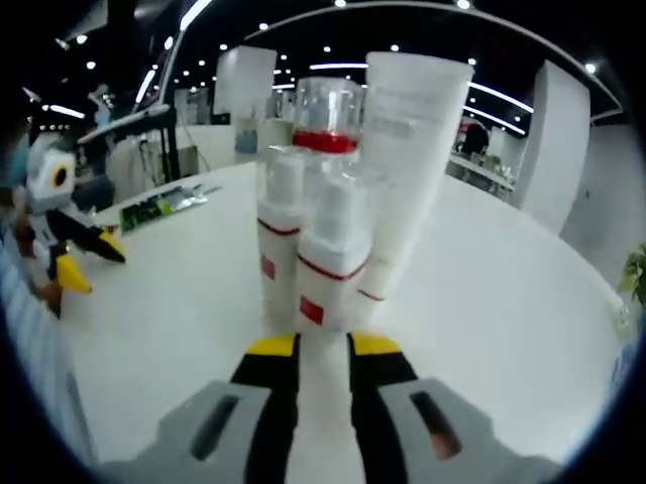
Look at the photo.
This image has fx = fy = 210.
Q1. what is distance of the green-and-black snack packet at (167, 205) to the camera
(A) 11.4 in
(B) 6.2 in
A1. (A) 11.4 in

Q2. Hey, which is nearer the camera, the surface at (225, 280) or the white tube at (408, 152)?
(A) the white tube at (408, 152)
(B) the surface at (225, 280)
A2. (A) the white tube at (408, 152)

Q3. I'd like the distance from the camera to the surface at (388, 171).
(A) 2.0 in
(B) 4.2 in
(C) 0.9 in
A3. (B) 4.2 in

Q4. What's the range from the camera to the surface at (281, 168)?
(A) 4.0 in
(B) 16.4 in
(C) 33.2 in
(D) 8.1 in
A4. (A) 4.0 in

Q5. At what distance from the camera does the surface at (158, 161) appear?
(A) 48.7 in
(B) 189.0 in
(C) 96.0 in
(D) 24.8 in
A5. (A) 48.7 in

Q6. I'm wondering how far the white tube at (408, 152) is from the green-and-black snack packet at (167, 205).
(A) 14.5 in
(B) 21.9 in
A6. (A) 14.5 in

Q7. Is the surface at (355, 340) less than 1.8 in from the camera?
(A) No
(B) Yes
A7. (A) No

Q8. How far into the scene is the surface at (220, 344), counting from the camera?
(A) 11.2 in
(B) 5.2 in
A8. (B) 5.2 in

